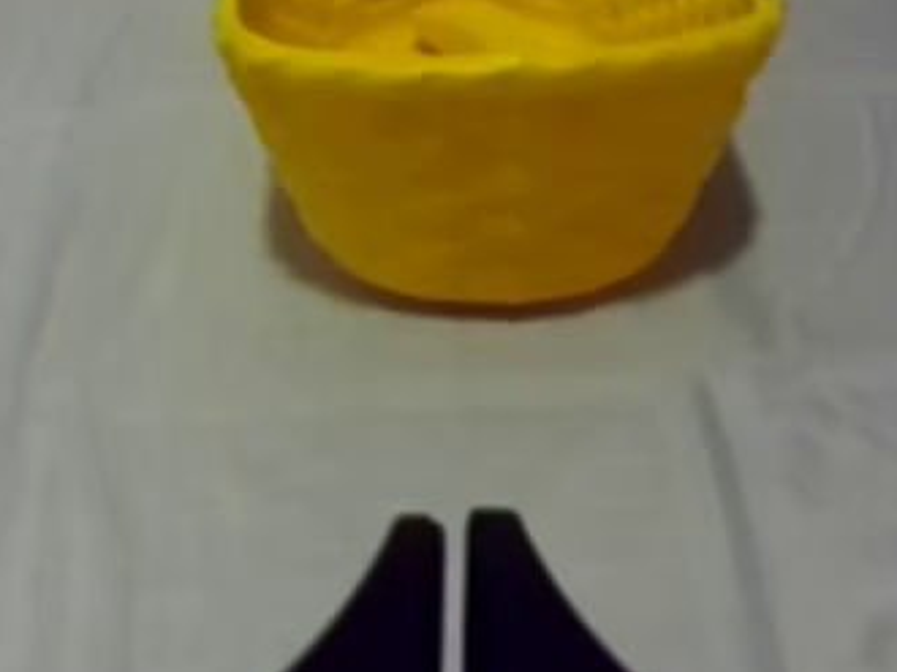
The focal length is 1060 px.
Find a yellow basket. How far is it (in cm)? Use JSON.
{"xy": [498, 9], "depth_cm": 48.7}
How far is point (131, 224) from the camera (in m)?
0.40
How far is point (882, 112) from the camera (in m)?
0.46
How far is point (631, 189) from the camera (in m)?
0.33
